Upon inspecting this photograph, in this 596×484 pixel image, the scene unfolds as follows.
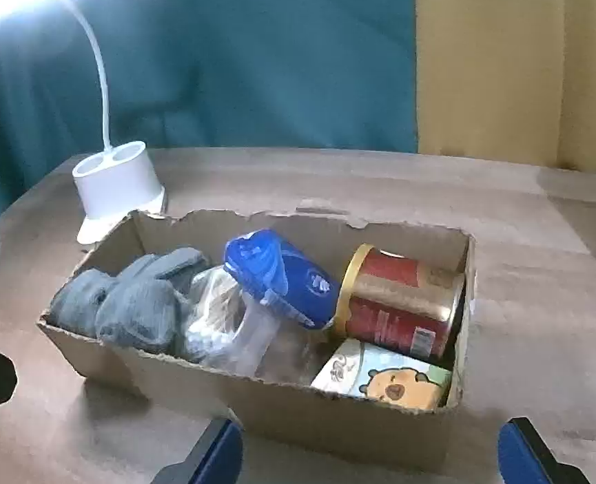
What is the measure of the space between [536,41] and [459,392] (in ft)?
1.18

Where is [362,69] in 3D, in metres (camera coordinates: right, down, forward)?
(0.065, -0.194, 0.443)

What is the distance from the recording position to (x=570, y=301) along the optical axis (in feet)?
0.85

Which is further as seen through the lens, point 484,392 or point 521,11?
point 521,11

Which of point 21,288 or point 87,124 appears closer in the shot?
point 21,288

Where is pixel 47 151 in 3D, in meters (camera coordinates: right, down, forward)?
(-0.461, -0.181, 0.668)

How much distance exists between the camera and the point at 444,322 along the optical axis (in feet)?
0.66

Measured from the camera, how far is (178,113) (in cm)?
57.0

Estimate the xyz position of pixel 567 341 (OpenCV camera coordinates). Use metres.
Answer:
(0.175, 0.061, 0.230)

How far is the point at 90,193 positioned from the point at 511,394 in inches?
17.19

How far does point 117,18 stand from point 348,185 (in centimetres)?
40.0

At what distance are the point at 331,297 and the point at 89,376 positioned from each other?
0.595 feet

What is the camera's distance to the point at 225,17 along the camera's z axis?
44.7 cm

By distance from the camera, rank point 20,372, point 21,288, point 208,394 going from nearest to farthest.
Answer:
1. point 208,394
2. point 20,372
3. point 21,288

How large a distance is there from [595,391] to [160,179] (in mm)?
521

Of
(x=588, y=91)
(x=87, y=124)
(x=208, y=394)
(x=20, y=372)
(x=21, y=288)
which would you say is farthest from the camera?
(x=87, y=124)

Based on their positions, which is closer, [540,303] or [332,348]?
[332,348]

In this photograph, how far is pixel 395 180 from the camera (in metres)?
0.43

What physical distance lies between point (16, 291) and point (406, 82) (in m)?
0.48

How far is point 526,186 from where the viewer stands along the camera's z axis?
1.301 feet

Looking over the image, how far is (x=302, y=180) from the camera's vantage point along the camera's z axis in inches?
18.29

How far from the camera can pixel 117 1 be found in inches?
18.45

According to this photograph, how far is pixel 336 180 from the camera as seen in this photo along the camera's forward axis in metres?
0.45
